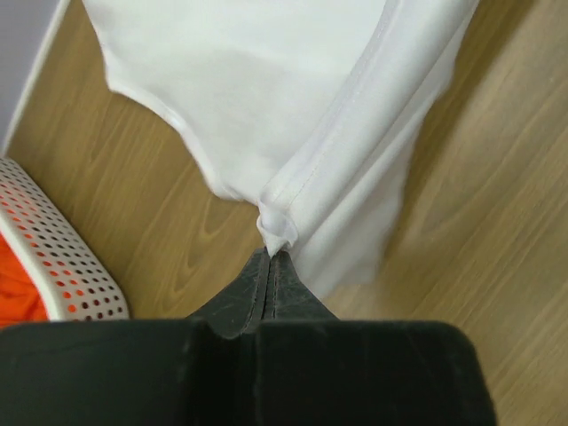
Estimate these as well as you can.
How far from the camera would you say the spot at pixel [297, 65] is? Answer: Looks like 25.8 centimetres.
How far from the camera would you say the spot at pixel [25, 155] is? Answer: Looks like 41.2 centimetres.
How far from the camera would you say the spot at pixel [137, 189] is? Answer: Looks like 33.5 centimetres.
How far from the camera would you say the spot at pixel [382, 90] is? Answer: Looks like 16.5 centimetres.
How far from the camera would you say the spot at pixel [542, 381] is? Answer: Looks like 19.9 centimetres.
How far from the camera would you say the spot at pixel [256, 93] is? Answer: Looks like 27.4 centimetres.
